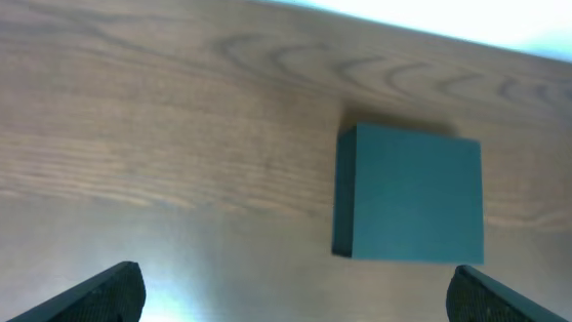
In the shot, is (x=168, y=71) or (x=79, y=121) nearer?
(x=79, y=121)

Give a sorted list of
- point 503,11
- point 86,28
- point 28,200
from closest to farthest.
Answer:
1. point 28,200
2. point 86,28
3. point 503,11

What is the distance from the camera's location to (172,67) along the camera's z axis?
51.2cm

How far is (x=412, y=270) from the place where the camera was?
0.523 metres

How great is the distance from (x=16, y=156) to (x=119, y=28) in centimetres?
23.0

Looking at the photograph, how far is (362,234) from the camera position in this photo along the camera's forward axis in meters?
0.435

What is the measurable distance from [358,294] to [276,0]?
501 millimetres

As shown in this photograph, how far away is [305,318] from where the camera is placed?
0.477 metres

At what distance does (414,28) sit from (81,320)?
2.244 feet

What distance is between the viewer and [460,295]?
0.088 m

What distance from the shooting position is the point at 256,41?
0.549 meters

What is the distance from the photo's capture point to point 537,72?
26.09 inches

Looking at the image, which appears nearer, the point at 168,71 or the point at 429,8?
the point at 168,71

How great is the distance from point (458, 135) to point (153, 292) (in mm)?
557

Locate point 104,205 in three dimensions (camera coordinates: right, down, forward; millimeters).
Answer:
(-247, 61, 455)

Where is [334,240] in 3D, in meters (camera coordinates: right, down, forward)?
(0.074, 0.121, 0.504)

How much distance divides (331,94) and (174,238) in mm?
330

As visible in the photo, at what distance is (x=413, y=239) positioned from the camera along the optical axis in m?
0.449

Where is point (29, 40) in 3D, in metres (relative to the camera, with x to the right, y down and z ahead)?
(-0.365, -0.171, 0.478)

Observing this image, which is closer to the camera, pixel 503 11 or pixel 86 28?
pixel 86 28

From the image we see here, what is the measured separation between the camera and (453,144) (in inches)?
19.53

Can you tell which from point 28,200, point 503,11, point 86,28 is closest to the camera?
point 28,200

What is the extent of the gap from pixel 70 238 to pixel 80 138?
13.5 cm
